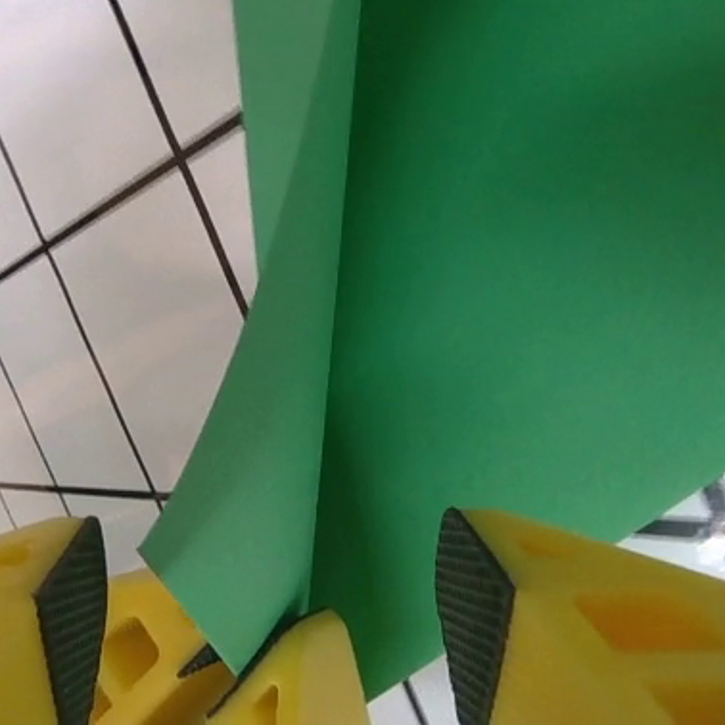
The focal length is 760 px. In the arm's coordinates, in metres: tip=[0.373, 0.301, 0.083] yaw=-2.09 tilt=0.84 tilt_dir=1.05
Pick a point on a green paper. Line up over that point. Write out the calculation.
Green paper: pixel (534, 330)
Going straight down, the gripper lands at: (552, 349)
Offset right in the image ≈ -0.004 m
Offset up in the image ≈ 0.002 m
Image right, in the arm's axes = (cos(yaw), sin(yaw)) = (cos(-2.09), sin(-2.09)) = (-0.496, -0.868)
Image up, in the arm's axes = (-sin(yaw), cos(yaw)) = (0.868, -0.496)
Move = offset right × image right + offset up × image up = -0.004 × (-0.496, -0.868) + 0.002 × (0.868, -0.496) = (0.004, 0.002) m
Goal = tip + move = (0.373, 0.301) + (0.004, 0.002) = (0.377, 0.303) m
Length of the move = √(0.004² + 0.002²) = 0.004 m
Lined up before the move (within 0.02 m)? 0.004 < 0.02, so yes
